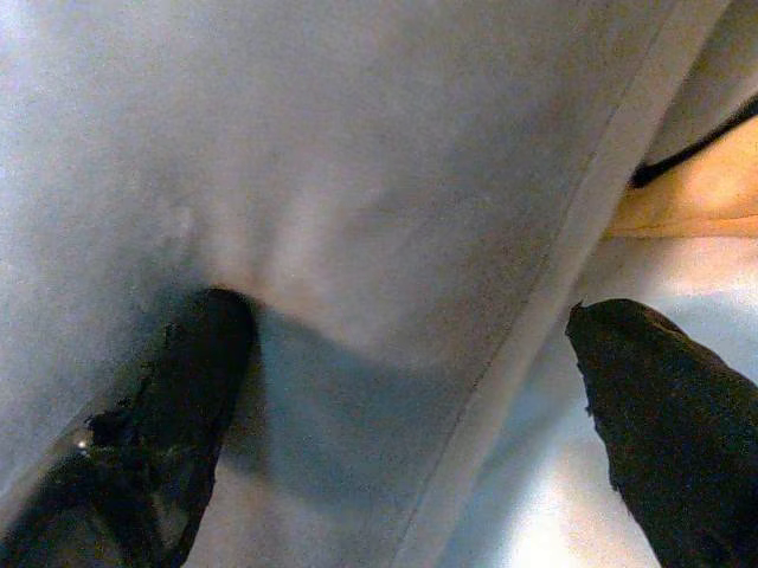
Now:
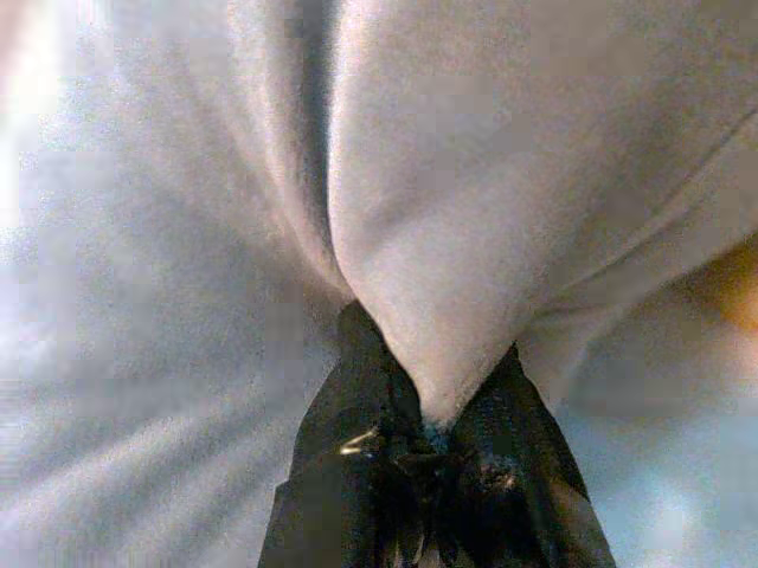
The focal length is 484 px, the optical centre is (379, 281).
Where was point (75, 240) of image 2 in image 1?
out of view
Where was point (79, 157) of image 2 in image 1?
out of view
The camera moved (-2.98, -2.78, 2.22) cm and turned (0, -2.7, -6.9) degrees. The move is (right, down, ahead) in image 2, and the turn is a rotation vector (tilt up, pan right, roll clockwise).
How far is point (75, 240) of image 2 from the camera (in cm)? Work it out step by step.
In image 1: out of view, so can't triangulate
Estimated depth ≈ 9.3 cm
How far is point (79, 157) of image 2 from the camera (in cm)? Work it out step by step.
In image 1: out of view, so can't triangulate
Estimated depth ≈ 9.2 cm
